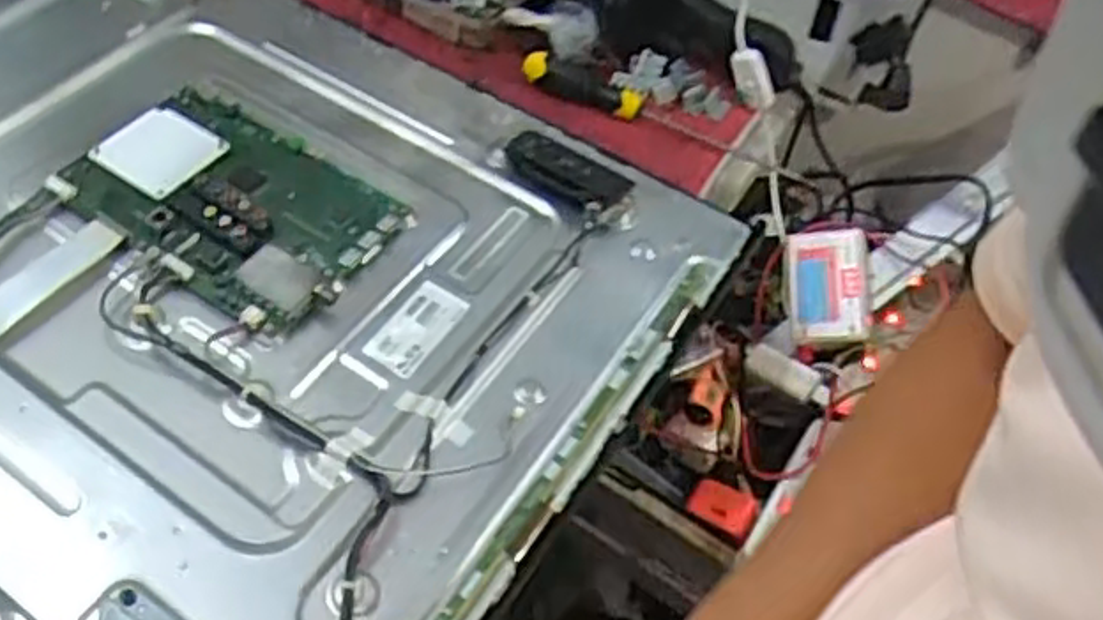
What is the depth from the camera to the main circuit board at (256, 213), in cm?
73.6
